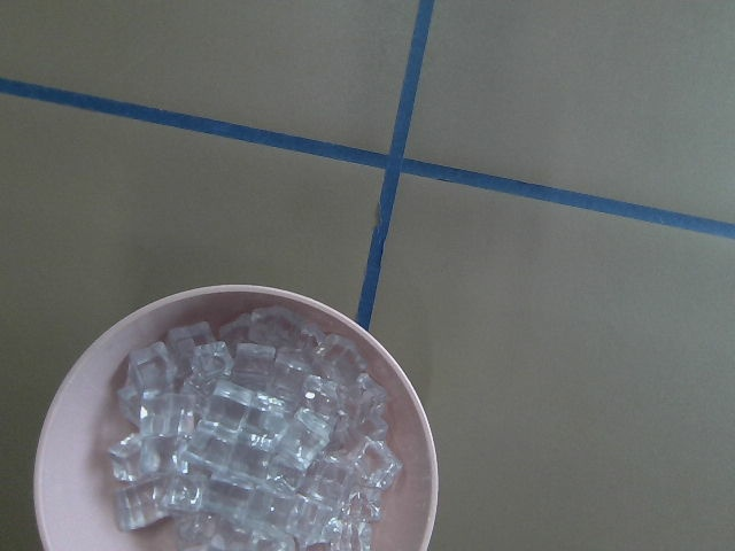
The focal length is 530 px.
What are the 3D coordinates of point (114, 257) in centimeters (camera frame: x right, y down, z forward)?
(-17.3, -1.1, 36.2)

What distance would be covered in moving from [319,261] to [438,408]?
13.1 centimetres

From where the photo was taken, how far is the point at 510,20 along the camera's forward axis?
1.219ft

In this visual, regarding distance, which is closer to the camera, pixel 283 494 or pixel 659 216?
pixel 283 494

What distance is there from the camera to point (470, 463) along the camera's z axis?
368mm

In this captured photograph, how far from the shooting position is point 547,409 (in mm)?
370

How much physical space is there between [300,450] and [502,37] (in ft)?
1.001

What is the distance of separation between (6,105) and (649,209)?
1.477 ft

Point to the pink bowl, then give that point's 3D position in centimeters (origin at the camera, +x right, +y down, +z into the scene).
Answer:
[419, 426], at (2.6, 7.9, 27.6)

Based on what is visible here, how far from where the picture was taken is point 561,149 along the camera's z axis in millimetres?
372

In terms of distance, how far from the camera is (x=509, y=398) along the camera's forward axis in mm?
370

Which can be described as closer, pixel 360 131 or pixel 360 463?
pixel 360 463

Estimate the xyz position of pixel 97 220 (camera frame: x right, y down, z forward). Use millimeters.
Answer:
(-185, -36, 361)

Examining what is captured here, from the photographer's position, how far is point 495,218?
370 mm

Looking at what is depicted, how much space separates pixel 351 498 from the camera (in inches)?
12.52

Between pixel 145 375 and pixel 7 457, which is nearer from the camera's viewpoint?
pixel 145 375

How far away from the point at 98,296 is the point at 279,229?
131 millimetres

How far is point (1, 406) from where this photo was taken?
358mm
